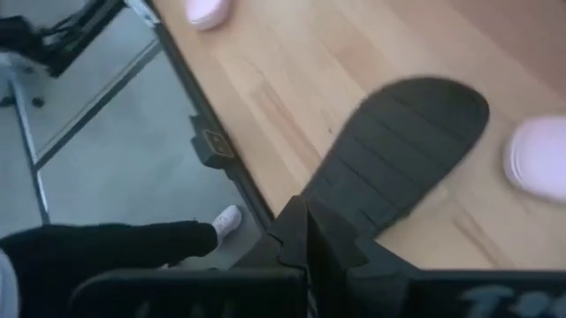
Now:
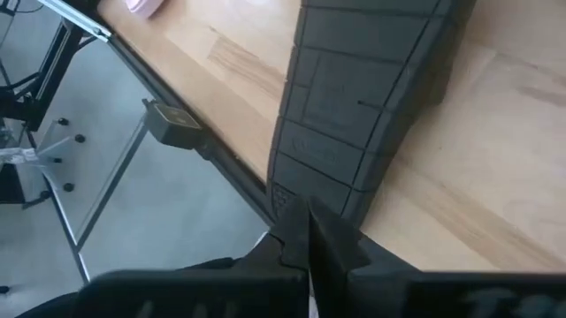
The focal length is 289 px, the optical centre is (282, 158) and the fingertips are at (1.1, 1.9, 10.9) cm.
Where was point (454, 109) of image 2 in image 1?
[411, 223]
